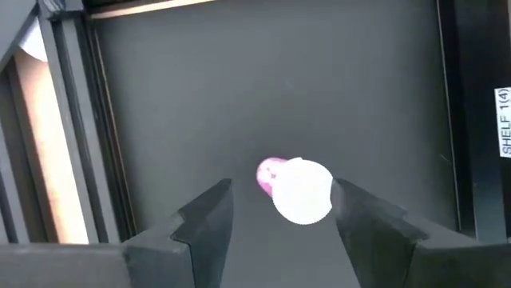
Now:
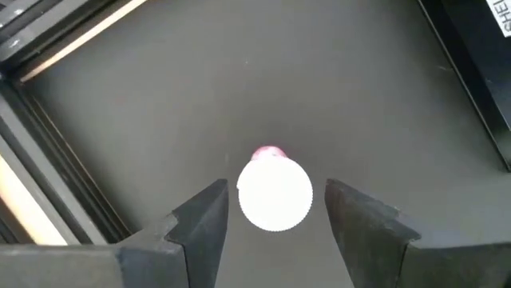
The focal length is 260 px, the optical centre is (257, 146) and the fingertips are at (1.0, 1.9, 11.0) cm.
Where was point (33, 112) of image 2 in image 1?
[91, 48]
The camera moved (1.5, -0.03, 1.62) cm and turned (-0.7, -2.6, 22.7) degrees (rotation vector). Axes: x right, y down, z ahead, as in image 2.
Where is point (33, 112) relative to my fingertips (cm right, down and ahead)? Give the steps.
Match in image 1: (91, 48)
Lens distortion: small
With the camera's turn undone = (91, 48) rotated by (0.7, 2.6, -22.7) degrees = (82, 115)
Shift in x = 82 − 33 = 49 px
Pixels from centre = 82 − 257 = -175 px
Depth = (focal length × move right − pixels from centre × move ahead) ÷ shift = (260 × 1.5 − (-175) × 1.62) ÷ 49 = (390 − (-283.5)) ÷ 49 = 673.5 ÷ 49 = 13.7 cm
Right of the camera ≈ -12.0 cm
Down from the camera ≈ -1.8 cm
From the fingertips = (right, down, depth) − fingertips = (-12.0, -1.8, 13.7) − (1.0, 1.9, 11.0) = (-13.0, -3.7, 2.7) cm
Between the fingers? no
